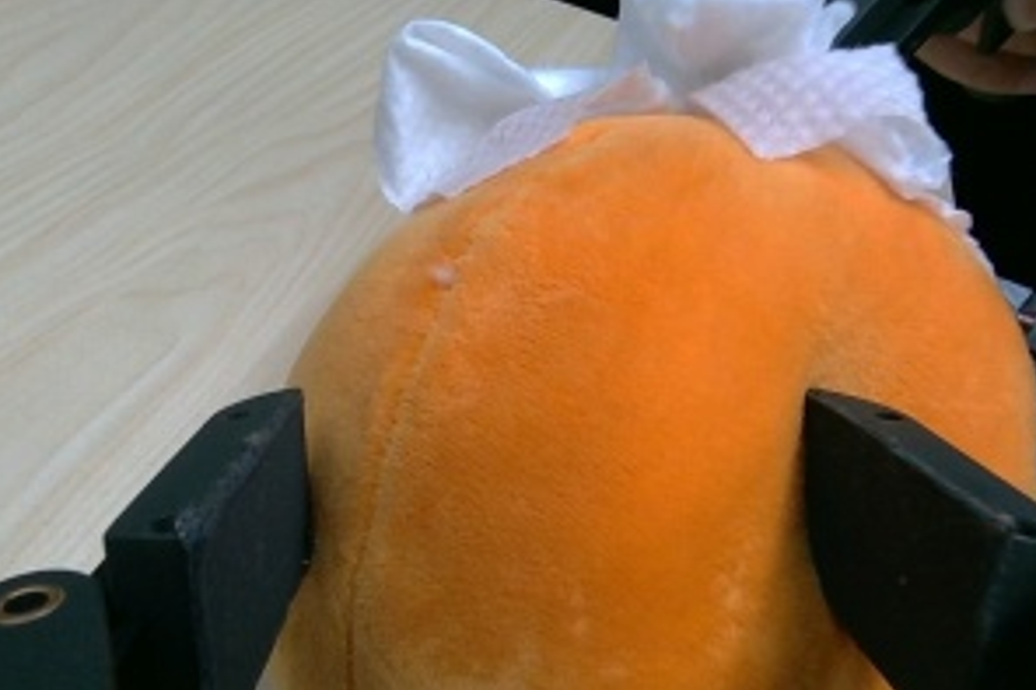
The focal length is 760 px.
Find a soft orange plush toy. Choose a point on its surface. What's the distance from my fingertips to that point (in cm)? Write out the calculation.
Where the fingertips would meet: at (547, 439), depth ≈ 11.4 cm
Soft orange plush toy: at (568, 642), depth ≈ 8.3 cm
Ahead = object depth − fingertip depth = 8.3 − 11.4 = -3.1 cm
Right of the fingertips ≈ 0.0 cm
Down from the fingertips ≈ 2.0 cm
Total distance = √(ahead² + right² + down²) = √((-3.1)² + 0.0² + 2.0²) = 3.7 cm
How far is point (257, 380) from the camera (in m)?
0.200
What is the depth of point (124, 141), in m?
0.261
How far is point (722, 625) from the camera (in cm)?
8.5
